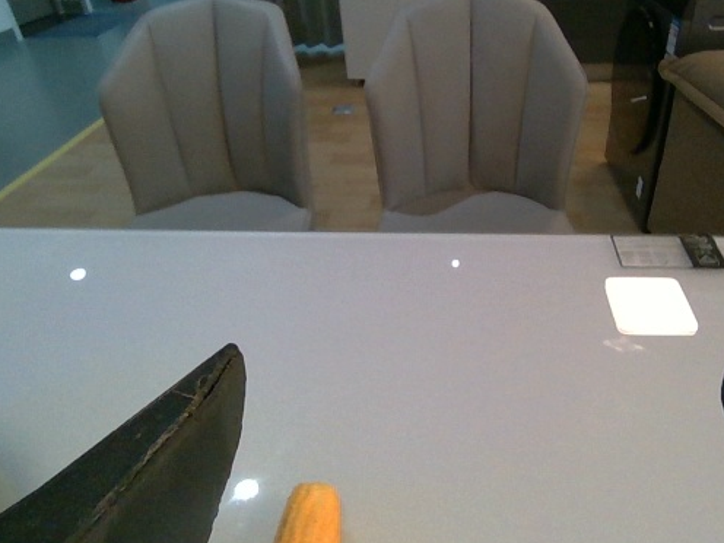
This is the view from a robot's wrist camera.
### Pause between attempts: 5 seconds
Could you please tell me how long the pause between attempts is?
5 seconds

### gripper pushed 11cm where it points... still short of the corn cob at (305,534)? Yes or no?
yes

### What move in the plane normal to the approach direction makes the tool tip face the corn cob at (305,534) head-on in cm? Digits only. Positive means right and up.
(-9, -28)

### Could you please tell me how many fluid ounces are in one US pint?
There are 16 US fluid ounces in one US pint.

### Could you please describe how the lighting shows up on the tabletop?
Overhead lights reflect as bright spots on the glossy tabletop.

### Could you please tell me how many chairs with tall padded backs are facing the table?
There are two chairs facing the table.

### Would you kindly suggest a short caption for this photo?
Glossy white table with seating behind it

